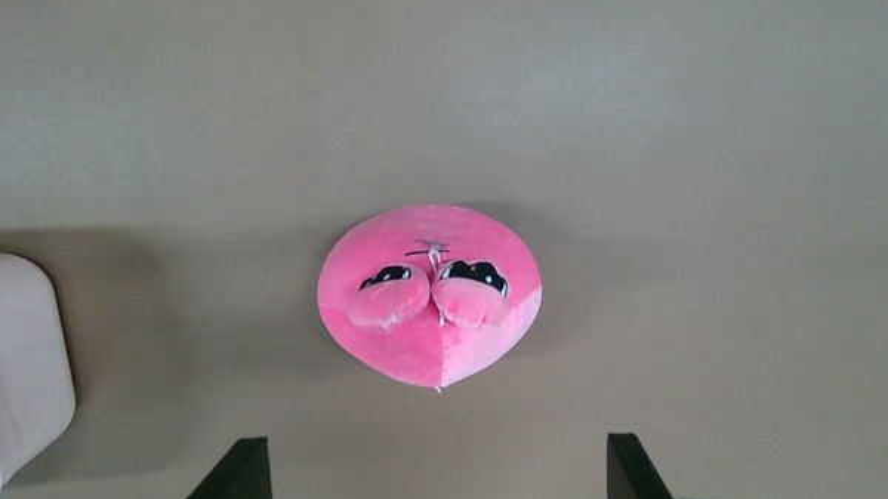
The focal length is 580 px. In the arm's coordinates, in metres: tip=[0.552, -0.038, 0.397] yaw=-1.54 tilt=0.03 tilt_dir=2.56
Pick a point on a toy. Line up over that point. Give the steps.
Toy: at (429, 287)
Spot straight below the gripper: (464, 274)
Offset right in the picture ≈ -0.024 m
Offset up in the picture ≈ -0.010 m
Picture right, in the arm's axes = (cos(yaw), sin(yaw)) = (cos(-1.54), sin(-1.54)) = (0.031, -1.000)
Picture up, in the arm's axes = (-sin(yaw), cos(yaw)) = (1.000, 0.031)
Move = offset right × picture right + offset up × picture up = -0.024 × (0.031, -1.000) + (-0.010) × (1.000, 0.031) = (-0.011, 0.024) m
Target = tip + move = (0.552, -0.038) + (-0.011, 0.024) = (0.541, -0.014) m
Distance to move = √((-0.011)² + 0.024²) = 0.026 m
Lined up before the move (within 0.02 m)? 0.026 ≥ 0.02, so no
